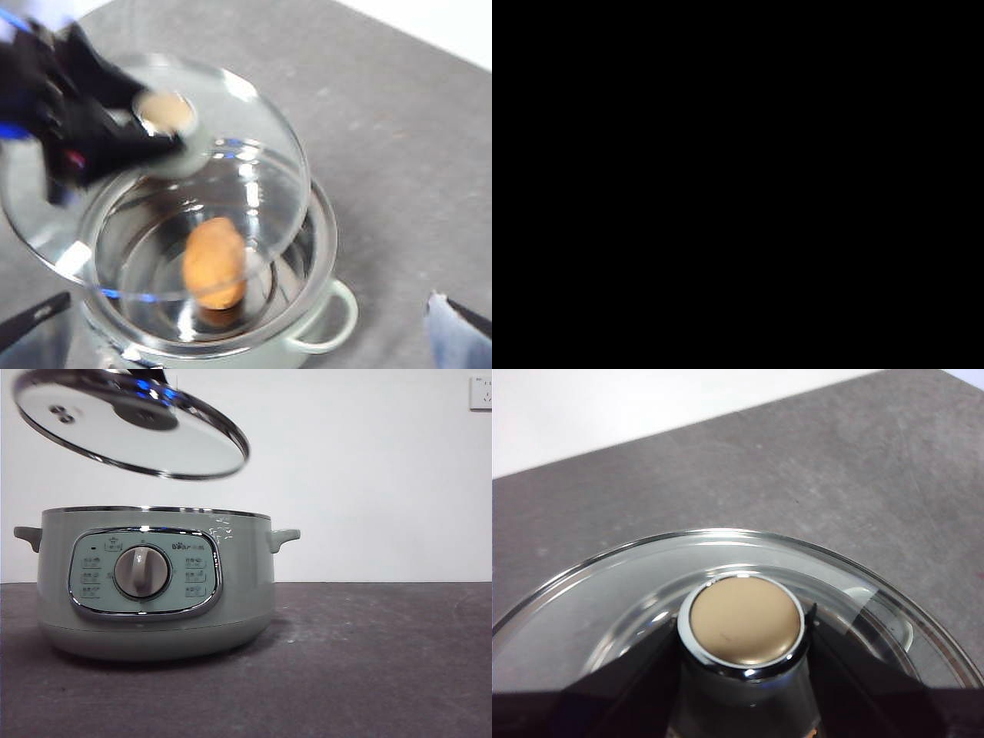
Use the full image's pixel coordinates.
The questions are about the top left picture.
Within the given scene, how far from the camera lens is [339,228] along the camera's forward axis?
0.64 m

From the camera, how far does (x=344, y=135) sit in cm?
73.6

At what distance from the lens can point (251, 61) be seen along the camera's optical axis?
84.5 cm

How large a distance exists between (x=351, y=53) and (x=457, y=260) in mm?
389

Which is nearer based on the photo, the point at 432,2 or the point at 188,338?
the point at 188,338

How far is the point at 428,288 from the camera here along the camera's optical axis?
585 millimetres

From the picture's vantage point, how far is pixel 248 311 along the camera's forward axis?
53.3cm

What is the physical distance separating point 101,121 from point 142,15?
0.64 metres

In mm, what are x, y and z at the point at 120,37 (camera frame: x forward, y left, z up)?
(891, 209, 243)

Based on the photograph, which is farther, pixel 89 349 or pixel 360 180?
pixel 360 180

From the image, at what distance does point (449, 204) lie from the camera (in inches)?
25.83

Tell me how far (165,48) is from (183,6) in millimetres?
118

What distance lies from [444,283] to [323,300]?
214 millimetres

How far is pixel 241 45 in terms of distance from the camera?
0.87m

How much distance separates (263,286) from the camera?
55.7cm

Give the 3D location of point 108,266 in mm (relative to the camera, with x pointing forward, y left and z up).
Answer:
(499, 130, -78)

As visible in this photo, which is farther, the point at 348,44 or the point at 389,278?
the point at 348,44
